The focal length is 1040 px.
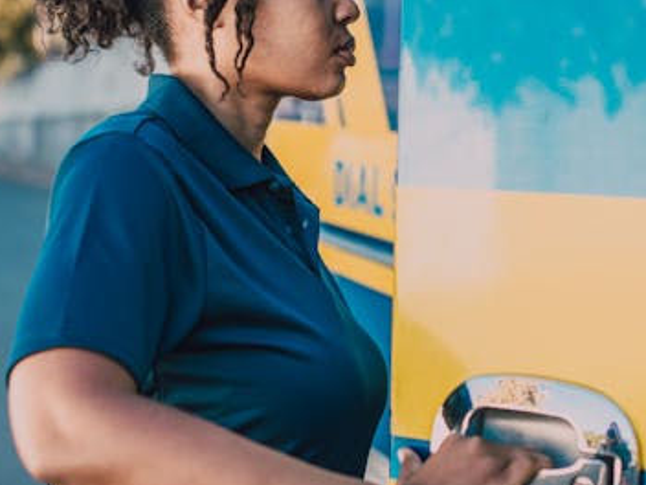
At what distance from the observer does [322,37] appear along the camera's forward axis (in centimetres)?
122

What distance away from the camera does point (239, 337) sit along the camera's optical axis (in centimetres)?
107

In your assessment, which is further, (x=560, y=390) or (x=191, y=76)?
(x=191, y=76)

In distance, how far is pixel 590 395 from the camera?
0.99m

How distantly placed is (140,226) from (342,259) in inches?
46.9

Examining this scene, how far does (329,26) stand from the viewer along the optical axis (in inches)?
48.1

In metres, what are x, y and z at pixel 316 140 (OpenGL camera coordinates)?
(-0.01, 0.22, -2.27)

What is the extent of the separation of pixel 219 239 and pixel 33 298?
8.7 inches

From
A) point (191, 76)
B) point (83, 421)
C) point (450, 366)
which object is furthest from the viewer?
point (191, 76)

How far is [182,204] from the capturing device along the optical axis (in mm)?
1042

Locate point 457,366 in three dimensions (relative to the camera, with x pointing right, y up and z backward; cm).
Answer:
(14, -13, -105)

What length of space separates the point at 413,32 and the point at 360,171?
958 millimetres

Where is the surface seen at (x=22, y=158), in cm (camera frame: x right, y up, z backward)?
(-837, 232, -2939)

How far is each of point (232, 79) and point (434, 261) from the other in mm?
346

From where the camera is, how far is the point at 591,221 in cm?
99

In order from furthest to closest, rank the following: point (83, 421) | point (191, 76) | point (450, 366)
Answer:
point (191, 76)
point (450, 366)
point (83, 421)

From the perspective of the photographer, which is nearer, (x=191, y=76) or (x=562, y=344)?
(x=562, y=344)

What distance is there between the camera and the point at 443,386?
1066 millimetres

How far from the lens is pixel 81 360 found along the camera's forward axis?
90cm

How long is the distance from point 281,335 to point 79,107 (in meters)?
22.6

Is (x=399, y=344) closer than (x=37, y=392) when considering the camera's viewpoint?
No

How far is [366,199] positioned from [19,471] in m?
3.35

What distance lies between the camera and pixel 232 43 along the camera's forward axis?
3.97 feet
